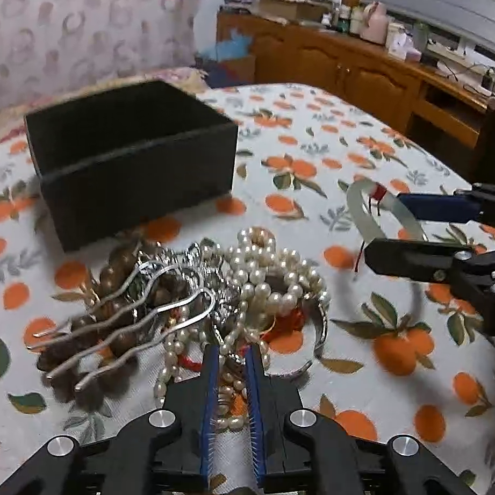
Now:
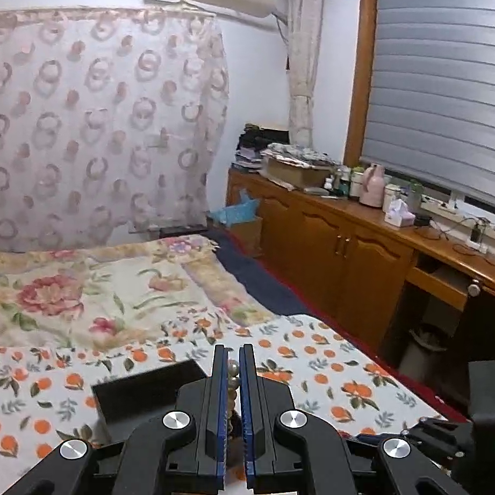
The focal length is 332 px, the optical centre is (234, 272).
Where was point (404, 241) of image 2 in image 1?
[411, 71]
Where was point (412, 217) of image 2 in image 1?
[418, 54]
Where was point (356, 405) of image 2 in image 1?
[377, 157]
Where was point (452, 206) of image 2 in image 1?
[461, 52]
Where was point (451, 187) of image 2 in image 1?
[460, 34]
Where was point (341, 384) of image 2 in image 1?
[356, 137]
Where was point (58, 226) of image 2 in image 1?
[38, 87]
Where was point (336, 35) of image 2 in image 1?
out of view
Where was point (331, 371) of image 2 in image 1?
[342, 125]
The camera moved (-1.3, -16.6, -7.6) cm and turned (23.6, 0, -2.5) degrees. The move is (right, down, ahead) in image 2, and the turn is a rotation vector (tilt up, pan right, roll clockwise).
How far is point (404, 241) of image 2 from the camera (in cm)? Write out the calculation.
In image 1: (411, 71)
Lens distortion: too large to triangulate
Depth by eye ≈ 132.3 cm
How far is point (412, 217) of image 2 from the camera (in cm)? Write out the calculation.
In image 1: (418, 54)
Lens distortion: too large to triangulate
Depth by eye ≈ 145.4 cm
